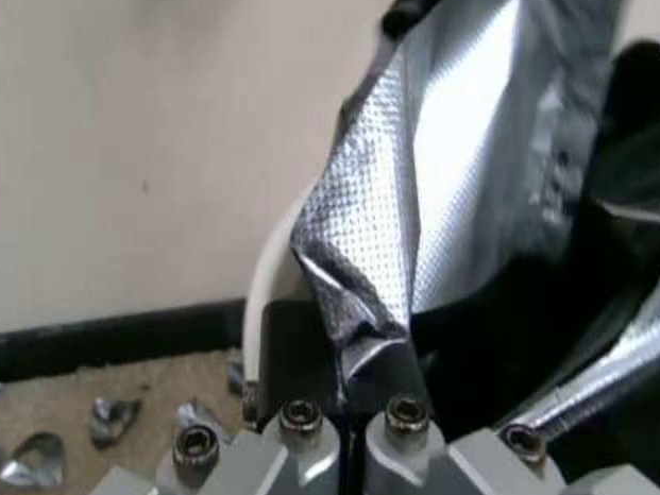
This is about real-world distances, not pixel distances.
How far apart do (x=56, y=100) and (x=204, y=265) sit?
182 mm

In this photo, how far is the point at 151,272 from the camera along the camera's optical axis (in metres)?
0.518

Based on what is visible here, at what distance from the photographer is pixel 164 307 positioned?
540 mm

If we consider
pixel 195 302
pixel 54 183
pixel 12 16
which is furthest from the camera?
pixel 195 302

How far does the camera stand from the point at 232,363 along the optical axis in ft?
1.839

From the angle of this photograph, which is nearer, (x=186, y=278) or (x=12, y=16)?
(x=12, y=16)

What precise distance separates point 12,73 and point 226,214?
0.676ft

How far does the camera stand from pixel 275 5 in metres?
0.424

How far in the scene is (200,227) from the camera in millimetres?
505

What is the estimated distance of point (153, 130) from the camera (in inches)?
17.71

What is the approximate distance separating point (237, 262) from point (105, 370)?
6.92 inches

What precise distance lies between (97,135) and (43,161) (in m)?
0.055

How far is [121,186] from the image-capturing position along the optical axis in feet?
1.536

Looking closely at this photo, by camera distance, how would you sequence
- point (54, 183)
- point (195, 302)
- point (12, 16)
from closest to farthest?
point (12, 16)
point (54, 183)
point (195, 302)

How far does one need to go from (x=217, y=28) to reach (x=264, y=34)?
39 millimetres

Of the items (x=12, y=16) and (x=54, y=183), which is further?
(x=54, y=183)

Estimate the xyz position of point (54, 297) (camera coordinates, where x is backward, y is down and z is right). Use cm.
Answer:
(-51.0, 3.9, -28.7)

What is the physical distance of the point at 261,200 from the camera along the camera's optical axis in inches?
19.86

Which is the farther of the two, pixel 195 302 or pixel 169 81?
pixel 195 302

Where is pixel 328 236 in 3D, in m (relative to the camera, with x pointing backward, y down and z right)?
(-0.136, -0.002, -0.001)

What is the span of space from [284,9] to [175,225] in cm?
18.7

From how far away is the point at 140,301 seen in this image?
53.2cm

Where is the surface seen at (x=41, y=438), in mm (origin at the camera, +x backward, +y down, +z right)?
(-488, 144, -290)
